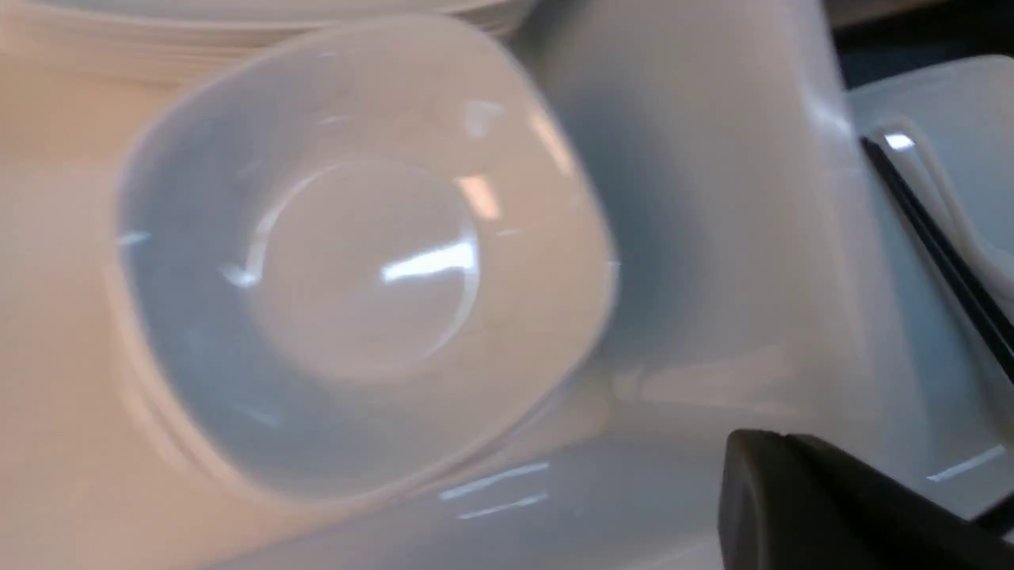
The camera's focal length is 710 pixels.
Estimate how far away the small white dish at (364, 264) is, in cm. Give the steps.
Physical span: about 12.5 cm
Edges: (136, 376), (569, 150)
Apparent span = sqrt((569 - 136)^2 + (376 - 150)^2) = 488 px
Distance = focal length * physical span / apparent span = 710 * 12.5 / 488 = 18.2 cm
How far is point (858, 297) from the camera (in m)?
0.219
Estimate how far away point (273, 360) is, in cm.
18.1
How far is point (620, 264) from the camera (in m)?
0.320
